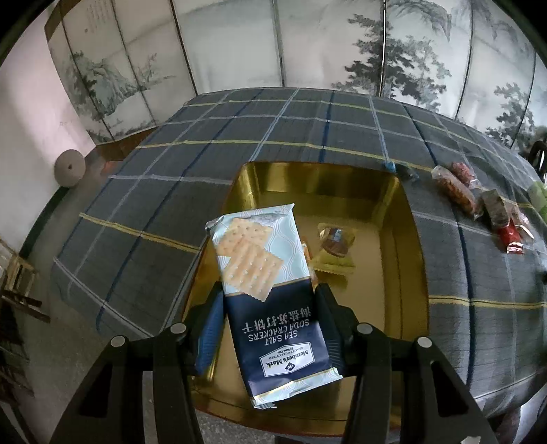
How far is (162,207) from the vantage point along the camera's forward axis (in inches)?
11.00

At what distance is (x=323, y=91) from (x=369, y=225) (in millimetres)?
476

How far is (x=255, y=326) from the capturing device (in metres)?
0.096

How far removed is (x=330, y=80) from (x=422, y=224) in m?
0.968

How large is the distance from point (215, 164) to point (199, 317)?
289 millimetres

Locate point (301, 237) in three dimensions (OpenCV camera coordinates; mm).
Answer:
(30, 16, 223)

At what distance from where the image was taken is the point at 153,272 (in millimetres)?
215

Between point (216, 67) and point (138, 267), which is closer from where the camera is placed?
point (138, 267)

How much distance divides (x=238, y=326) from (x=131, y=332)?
168 mm

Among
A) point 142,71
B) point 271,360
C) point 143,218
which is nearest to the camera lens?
point 271,360

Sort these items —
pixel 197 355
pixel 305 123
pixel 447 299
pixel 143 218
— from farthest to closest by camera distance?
pixel 305 123, pixel 143 218, pixel 447 299, pixel 197 355

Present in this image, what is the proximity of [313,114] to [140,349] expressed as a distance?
47.1 centimetres

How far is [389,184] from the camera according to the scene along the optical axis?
8.25 inches

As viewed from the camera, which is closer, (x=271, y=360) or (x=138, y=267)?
(x=271, y=360)

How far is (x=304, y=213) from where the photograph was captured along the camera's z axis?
0.243 meters

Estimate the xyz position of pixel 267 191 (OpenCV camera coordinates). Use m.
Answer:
(-0.007, -0.038, 0.265)

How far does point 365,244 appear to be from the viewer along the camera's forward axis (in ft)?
0.690

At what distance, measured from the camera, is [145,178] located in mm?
336

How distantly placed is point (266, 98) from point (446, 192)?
0.481 m

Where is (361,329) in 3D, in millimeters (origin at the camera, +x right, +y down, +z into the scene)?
(34, 41, 70)

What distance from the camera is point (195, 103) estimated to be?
1.862 ft

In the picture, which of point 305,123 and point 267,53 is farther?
point 267,53

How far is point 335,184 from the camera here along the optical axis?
23.6 centimetres
